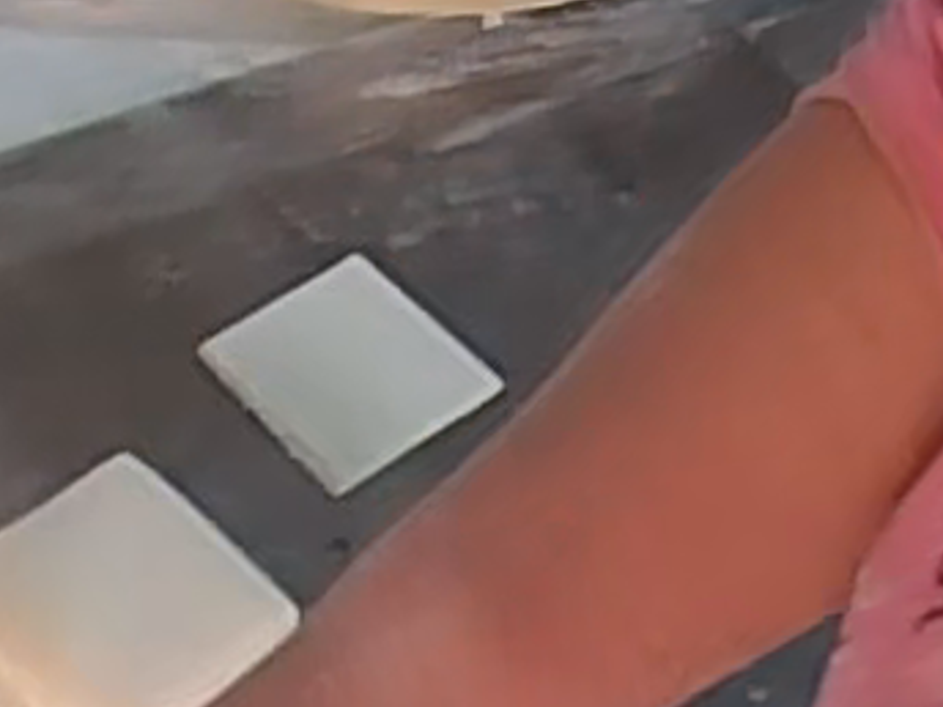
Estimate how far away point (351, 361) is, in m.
0.712
